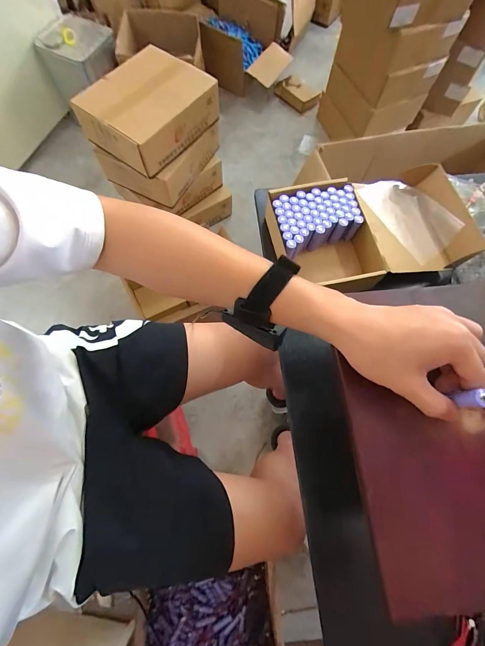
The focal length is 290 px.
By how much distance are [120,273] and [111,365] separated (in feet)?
0.681

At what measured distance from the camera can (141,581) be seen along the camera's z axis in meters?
0.413

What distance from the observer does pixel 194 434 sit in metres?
1.007

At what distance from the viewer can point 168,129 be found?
86.0 centimetres

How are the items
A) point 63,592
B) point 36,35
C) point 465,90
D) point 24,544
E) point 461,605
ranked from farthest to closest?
1. point 465,90
2. point 36,35
3. point 63,592
4. point 24,544
5. point 461,605

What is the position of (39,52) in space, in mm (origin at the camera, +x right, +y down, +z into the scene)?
(-787, -1051, 1146)

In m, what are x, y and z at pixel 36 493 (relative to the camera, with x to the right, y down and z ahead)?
(-0.234, 0.193, 0.334)

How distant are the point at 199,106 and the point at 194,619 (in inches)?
54.68

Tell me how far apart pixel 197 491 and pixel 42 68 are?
1.637 meters

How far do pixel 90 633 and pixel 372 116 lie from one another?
1.988 meters

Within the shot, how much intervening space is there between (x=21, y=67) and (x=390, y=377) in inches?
68.59

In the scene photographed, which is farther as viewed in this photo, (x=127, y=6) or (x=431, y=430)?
(x=127, y=6)

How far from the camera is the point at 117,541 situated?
410mm

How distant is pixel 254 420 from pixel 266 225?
73.9cm

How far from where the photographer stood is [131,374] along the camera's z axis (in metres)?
0.471

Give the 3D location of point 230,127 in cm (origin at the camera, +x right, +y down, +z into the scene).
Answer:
(-5.6, -90.3, 135.9)

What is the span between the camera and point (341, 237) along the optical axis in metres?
0.471

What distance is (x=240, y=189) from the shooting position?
4.147 feet

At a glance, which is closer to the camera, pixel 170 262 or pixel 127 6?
pixel 170 262

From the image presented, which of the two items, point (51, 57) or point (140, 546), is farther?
point (51, 57)

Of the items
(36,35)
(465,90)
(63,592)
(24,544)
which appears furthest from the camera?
(465,90)

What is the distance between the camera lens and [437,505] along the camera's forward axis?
0.252 meters

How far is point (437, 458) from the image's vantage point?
0.863 feet
